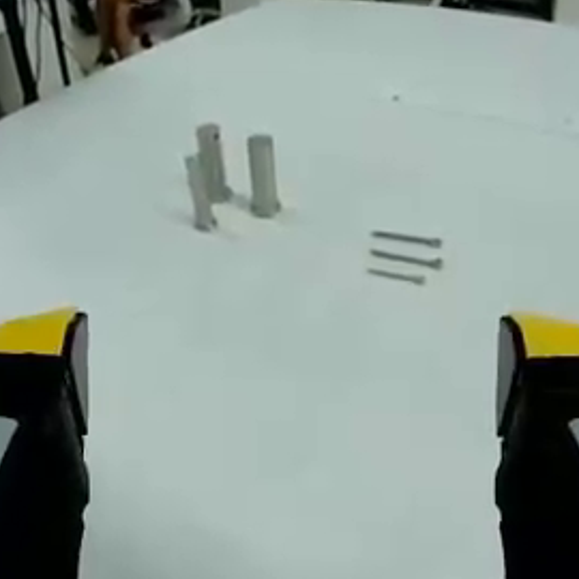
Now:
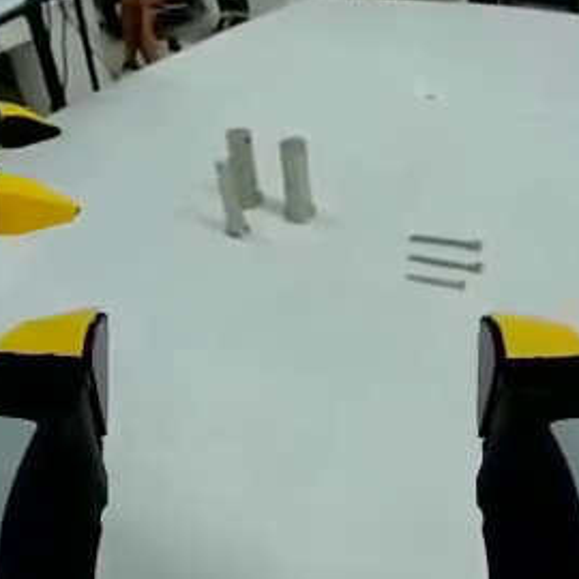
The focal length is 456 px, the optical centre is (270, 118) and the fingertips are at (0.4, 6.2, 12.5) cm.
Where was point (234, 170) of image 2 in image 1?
[204, 165]
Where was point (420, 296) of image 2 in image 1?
[382, 291]
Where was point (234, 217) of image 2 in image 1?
[203, 211]
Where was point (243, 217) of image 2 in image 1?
[211, 211]
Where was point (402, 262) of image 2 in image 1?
[364, 257]
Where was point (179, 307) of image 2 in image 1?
[149, 300]
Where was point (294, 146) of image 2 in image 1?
[262, 143]
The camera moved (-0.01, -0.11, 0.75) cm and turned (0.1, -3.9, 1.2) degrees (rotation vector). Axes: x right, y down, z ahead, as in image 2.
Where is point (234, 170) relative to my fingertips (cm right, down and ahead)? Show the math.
Same point in image 1: (204, 165)
Lens distortion: small
With the camera's turn undone = (204, 165) rotated by (-0.1, 3.9, -1.2) degrees = (236, 166)
Parallax in y = 166 - 170 = -4 px, too small to triangulate
Estimated depth ≈ 35.6 cm
Right of the camera = (x - centre x) × depth / focal length = (234 - 270) × 35.6 / 456 = -2.8 cm
Down from the camera = (y - centre y) × depth / focal length = (170 - 118) × 35.6 / 456 = 4.1 cm
From the fingertips = (right, down, depth) - fingertips = (-2.8, 4.1, 35.6) - (0.4, 6.2, 12.5) = (-3.2, -2.1, 23.1) cm
If I closed now, would that point be between the fingertips? no
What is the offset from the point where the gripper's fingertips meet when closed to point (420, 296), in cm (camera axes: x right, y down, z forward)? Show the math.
Same point in image 1: (382, 291)
Lens distortion: too large to triangulate
Estimated depth ≈ 26.0 cm
Right of the camera ≈ 9.4 cm
Down from the camera ≈ 11.2 cm
From the fingertips = (right, down, depth) - fingertips = (9.4, 11.2, 26.0) - (0.4, 6.2, 12.5) = (9.0, 5.0, 13.5) cm
If I closed now, would that point be between the fingertips? no
